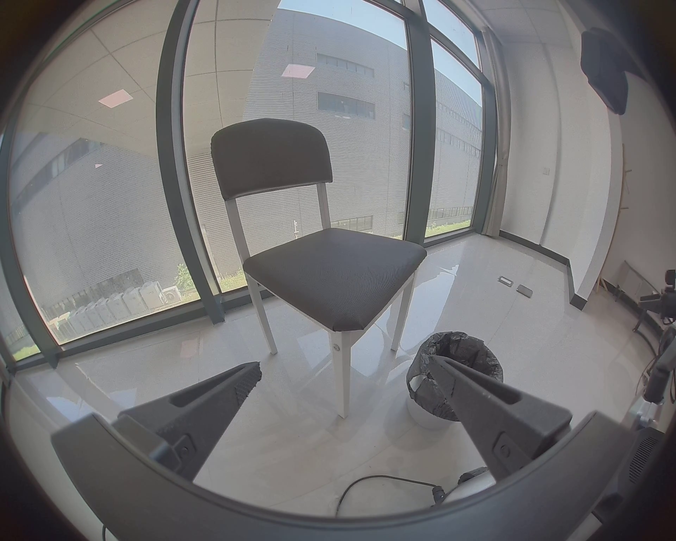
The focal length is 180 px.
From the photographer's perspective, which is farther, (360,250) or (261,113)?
(261,113)

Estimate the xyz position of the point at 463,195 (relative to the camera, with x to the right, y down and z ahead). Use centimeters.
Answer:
(149.3, -90.7, 180.2)

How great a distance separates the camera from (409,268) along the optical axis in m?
0.385

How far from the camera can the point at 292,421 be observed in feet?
1.488

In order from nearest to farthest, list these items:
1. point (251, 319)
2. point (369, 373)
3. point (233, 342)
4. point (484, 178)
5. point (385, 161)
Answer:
point (369, 373) → point (233, 342) → point (251, 319) → point (385, 161) → point (484, 178)

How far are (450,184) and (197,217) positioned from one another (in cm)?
210.8

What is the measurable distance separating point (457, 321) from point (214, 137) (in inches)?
45.83

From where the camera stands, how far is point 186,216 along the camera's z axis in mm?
557

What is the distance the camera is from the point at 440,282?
43.71 inches

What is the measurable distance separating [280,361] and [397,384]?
444 mm

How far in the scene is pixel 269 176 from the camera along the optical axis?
440 millimetres

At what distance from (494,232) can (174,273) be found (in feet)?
10.549

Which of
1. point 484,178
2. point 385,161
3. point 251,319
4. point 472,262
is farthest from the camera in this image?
point 484,178

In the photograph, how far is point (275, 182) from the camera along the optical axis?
1.504 ft

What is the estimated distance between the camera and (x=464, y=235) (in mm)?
2004

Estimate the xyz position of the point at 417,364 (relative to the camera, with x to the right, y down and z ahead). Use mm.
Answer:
(193, 224, 392)

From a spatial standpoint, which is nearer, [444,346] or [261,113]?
[444,346]

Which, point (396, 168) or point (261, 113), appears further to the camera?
point (396, 168)

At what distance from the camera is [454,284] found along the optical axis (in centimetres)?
108.6

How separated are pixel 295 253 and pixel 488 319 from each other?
1.019 m

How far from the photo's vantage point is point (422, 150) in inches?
43.06

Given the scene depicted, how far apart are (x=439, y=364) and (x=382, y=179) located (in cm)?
131.8

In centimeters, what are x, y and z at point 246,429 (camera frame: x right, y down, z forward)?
(-28.3, 48.8, 41.2)
